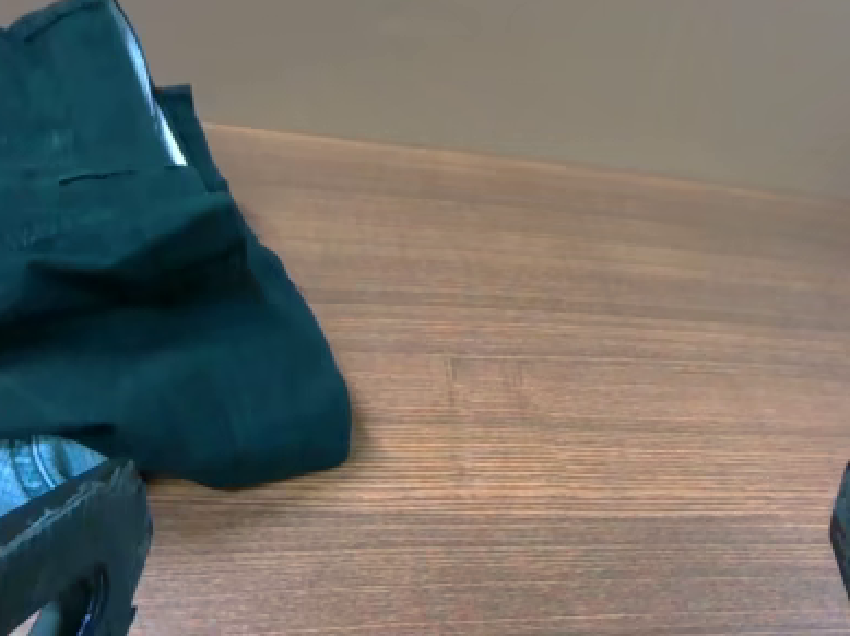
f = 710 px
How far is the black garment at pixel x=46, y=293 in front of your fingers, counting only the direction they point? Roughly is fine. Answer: 0.14 metres
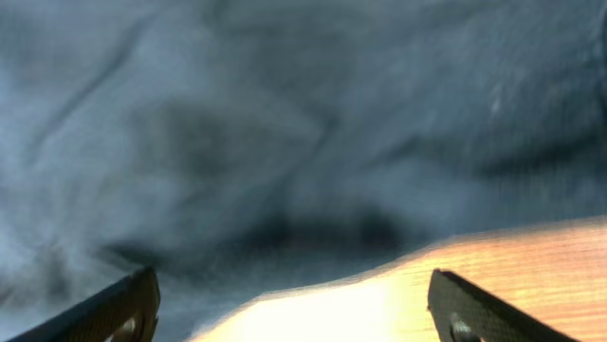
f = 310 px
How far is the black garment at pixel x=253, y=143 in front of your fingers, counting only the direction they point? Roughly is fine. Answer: 0.03 metres
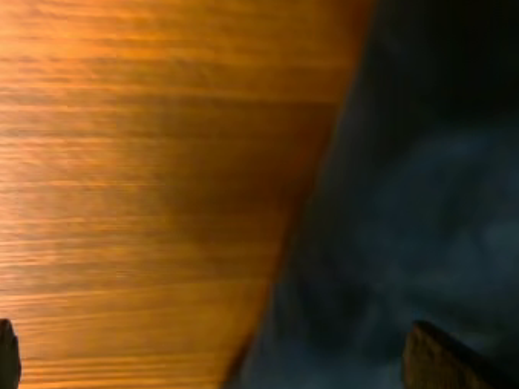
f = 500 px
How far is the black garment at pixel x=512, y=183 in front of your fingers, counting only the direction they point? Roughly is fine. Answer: 0.11 metres
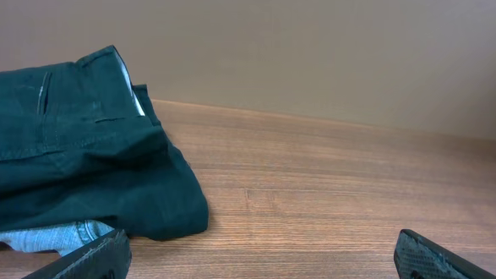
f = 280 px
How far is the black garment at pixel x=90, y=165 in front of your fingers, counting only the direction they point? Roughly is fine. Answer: 0.14 metres
